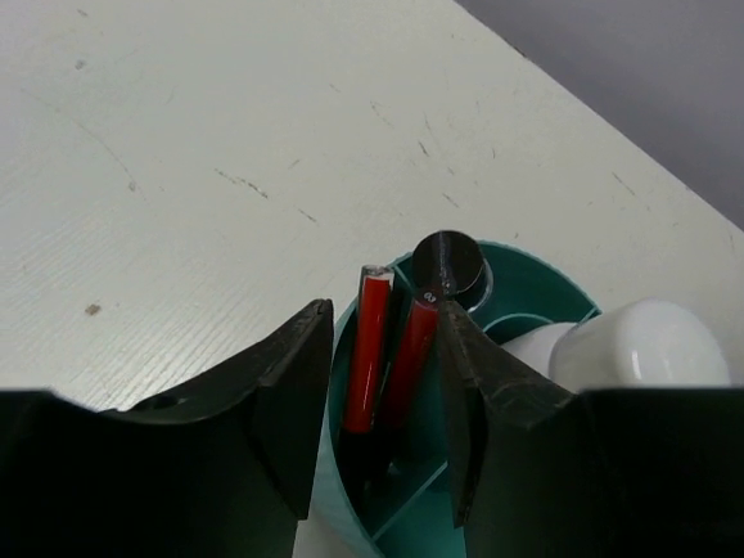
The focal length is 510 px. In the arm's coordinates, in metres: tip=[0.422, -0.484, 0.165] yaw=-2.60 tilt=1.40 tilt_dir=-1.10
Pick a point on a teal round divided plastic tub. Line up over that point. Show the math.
Teal round divided plastic tub: pixel (398, 507)
Where the gripper would land: (298, 407)
Gap right in the picture ≈ 0.026 m
Gap up in the picture ≈ -0.050 m
Picture right, in the arm's axes = (cos(yaw), sin(yaw)) = (cos(-2.60), sin(-2.60)) = (-0.857, -0.516)
Picture up, in the arm's axes = (-sin(yaw), cos(yaw)) = (0.516, -0.857)
Move = gap right * picture right + gap up * picture up = 0.026 * (-0.857, -0.516) + (-0.050) * (0.516, -0.857) = (-0.048, 0.029) m
Goal = tip + move = (0.422, -0.484) + (-0.048, 0.029) = (0.374, -0.455) m
Distance to move = sqrt((-0.048)^2 + 0.029^2) = 0.056 m
Lined up already (within 0.02 m)? 0.056 >= 0.02, so no
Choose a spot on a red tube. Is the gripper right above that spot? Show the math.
Red tube: pixel (375, 280)
Where the gripper would land: (298, 407)
Gap right in the picture ≈ 0.008 m
Gap up in the picture ≈ 0.028 m
Picture right, in the arm's axes = (cos(yaw), sin(yaw)) = (cos(-2.60), sin(-2.60)) = (-0.857, -0.516)
Picture up, in the arm's axes = (-sin(yaw), cos(yaw)) = (0.516, -0.857)
Move = gap right * picture right + gap up * picture up = 0.008 * (-0.857, -0.516) + 0.028 * (0.516, -0.857) = (0.008, -0.028) m
Goal = tip + move = (0.422, -0.484) + (0.008, -0.028) = (0.430, -0.512) m
Distance to move = sqrt(0.008^2 + (-0.028)^2) = 0.029 m
Lined up (within 0.02 m)? 0.029 >= 0.02, so no
